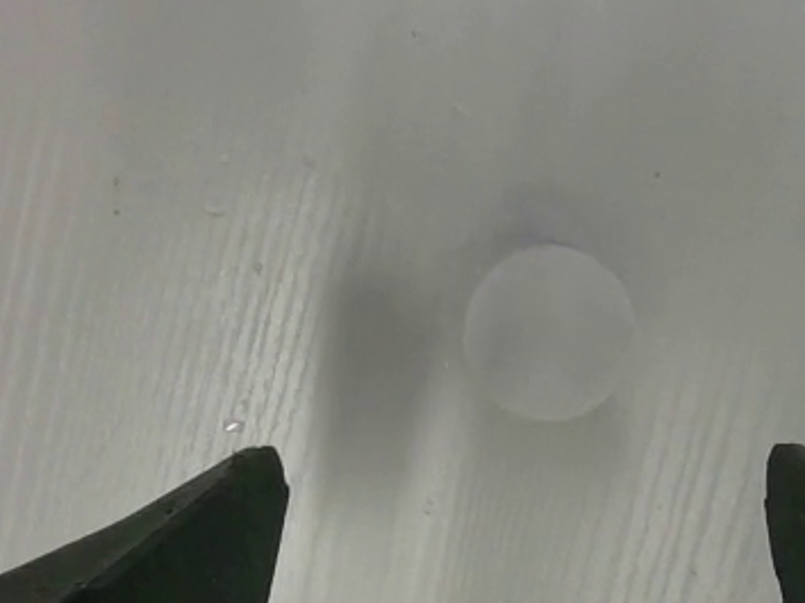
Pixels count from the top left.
* **estimated width of the round white cap near 549,335:** 39 millimeters
